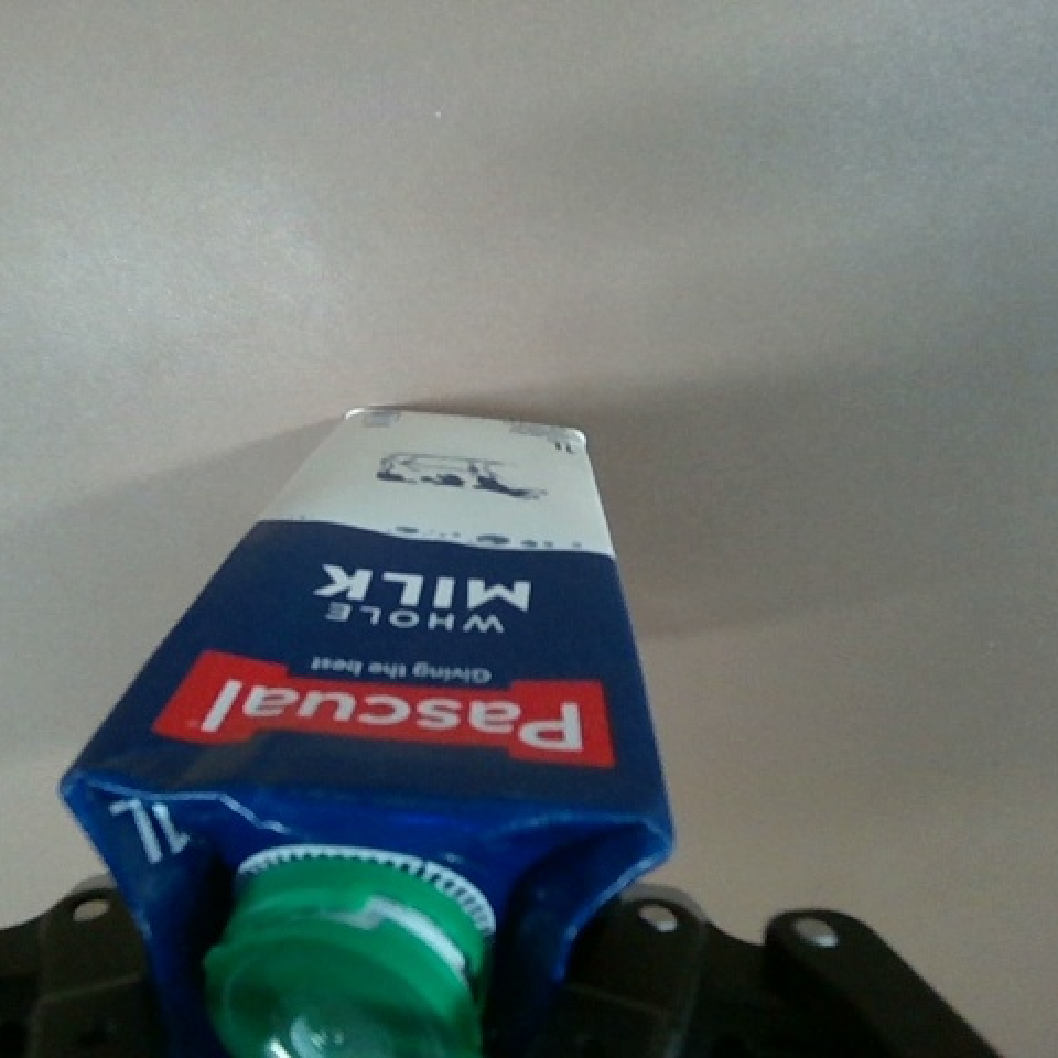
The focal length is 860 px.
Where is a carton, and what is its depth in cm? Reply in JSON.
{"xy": [424, 640], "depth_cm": 12.1}
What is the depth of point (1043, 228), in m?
0.24
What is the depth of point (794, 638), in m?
0.28
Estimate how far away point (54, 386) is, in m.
0.26
